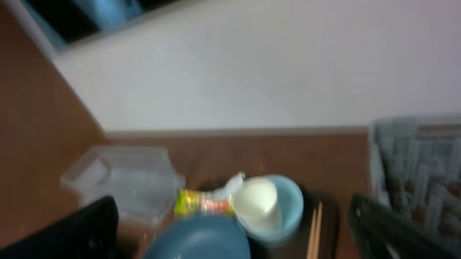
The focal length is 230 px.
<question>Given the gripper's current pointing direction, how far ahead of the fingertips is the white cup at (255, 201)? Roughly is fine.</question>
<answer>23 centimetres</answer>
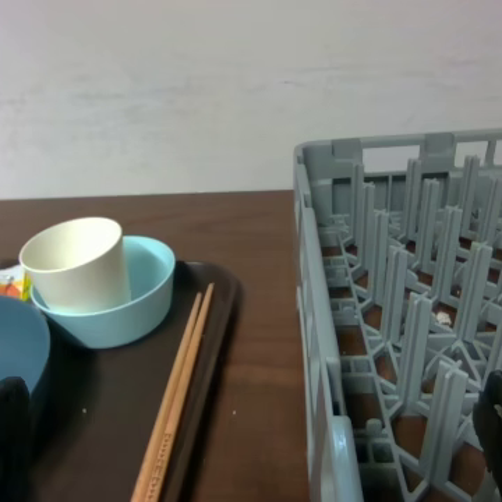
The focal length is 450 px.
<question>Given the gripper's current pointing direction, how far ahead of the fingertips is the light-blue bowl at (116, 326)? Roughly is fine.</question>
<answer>22 centimetres</answer>
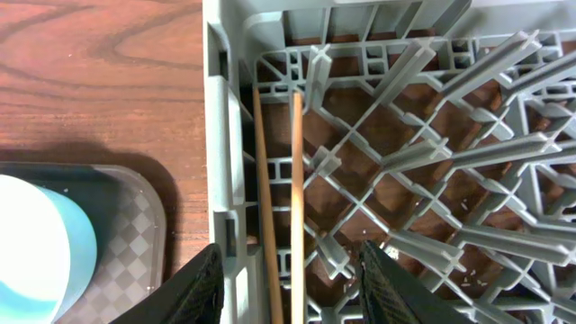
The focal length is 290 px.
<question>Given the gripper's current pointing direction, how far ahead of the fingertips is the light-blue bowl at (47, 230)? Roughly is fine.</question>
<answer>11 centimetres</answer>
